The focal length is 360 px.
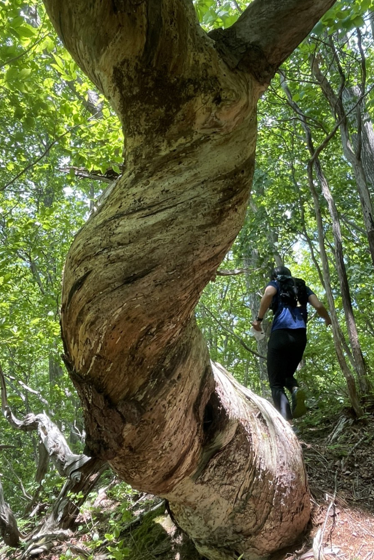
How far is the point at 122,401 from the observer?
5.45 ft

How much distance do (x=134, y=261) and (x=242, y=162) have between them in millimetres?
746

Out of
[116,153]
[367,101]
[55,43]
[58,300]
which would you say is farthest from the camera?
[367,101]

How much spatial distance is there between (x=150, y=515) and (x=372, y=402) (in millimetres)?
2554

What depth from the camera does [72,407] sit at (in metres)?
8.49

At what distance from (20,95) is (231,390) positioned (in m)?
4.00

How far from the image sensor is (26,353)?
21.7ft

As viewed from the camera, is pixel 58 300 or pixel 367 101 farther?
pixel 367 101

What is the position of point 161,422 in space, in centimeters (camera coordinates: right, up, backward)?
(-12, -69, -174)

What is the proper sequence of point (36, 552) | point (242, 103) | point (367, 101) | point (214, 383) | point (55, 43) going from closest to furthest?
point (242, 103) → point (214, 383) → point (36, 552) → point (55, 43) → point (367, 101)

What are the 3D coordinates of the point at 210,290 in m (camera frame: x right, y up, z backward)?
(0.95, -0.42, -14.39)

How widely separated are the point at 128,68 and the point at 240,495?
250 cm

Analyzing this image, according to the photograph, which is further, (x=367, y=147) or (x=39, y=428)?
(x=367, y=147)

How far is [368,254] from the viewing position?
6.27m

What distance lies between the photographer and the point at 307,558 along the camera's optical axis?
223 centimetres

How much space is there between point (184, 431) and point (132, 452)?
0.95 feet

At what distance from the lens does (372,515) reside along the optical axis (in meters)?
2.61

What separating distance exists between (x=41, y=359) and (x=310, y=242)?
5.74 m

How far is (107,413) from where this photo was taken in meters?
1.66

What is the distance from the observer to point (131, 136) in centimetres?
181

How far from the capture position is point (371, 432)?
3.57 m

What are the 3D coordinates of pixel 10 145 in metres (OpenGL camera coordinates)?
(-2.78, 2.12, -5.53)
